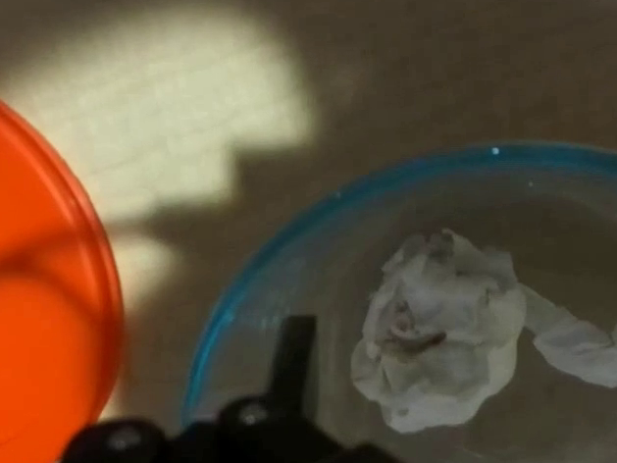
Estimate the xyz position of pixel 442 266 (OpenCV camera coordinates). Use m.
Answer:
(0.038, 0.010, 0.197)

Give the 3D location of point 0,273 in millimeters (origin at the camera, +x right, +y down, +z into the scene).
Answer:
(-102, 14, 251)

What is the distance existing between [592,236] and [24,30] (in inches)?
7.12

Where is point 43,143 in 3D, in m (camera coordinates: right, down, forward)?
(-0.083, -0.027, 0.237)

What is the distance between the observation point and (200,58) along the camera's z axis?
0.717 ft

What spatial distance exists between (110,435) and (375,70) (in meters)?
0.13

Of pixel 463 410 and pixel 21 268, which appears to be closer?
pixel 463 410

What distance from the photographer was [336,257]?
0.21 meters

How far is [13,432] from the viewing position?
26.5 cm

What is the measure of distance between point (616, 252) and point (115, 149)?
0.15 m

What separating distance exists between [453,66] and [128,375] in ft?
0.49

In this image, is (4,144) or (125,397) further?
(125,397)

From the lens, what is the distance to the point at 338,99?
0.694 feet

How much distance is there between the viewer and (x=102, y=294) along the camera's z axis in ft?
0.80

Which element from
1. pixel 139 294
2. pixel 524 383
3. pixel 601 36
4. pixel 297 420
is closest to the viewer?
pixel 297 420

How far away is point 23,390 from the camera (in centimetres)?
26.0

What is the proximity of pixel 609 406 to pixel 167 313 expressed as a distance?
145 millimetres

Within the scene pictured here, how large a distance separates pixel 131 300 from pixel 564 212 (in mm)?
142

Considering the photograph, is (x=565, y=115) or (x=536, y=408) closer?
(x=565, y=115)

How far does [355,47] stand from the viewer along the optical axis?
207 millimetres

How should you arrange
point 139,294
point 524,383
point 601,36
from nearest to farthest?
point 601,36 < point 524,383 < point 139,294

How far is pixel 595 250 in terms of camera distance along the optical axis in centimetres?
20.1

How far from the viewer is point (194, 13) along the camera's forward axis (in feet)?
0.71
